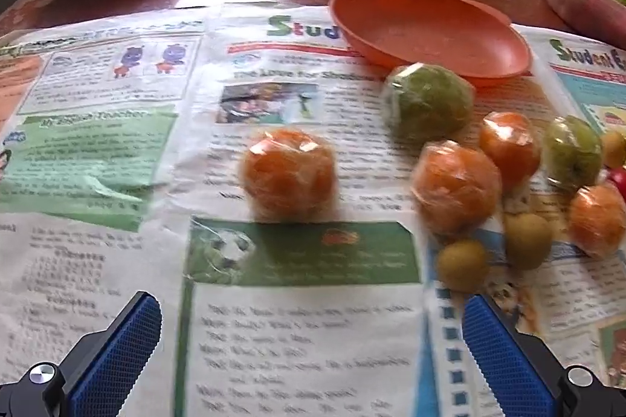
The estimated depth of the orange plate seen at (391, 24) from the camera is 10.8 inches.
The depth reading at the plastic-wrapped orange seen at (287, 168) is 5.9 inches.
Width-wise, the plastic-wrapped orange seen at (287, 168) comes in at 1.6 inches.
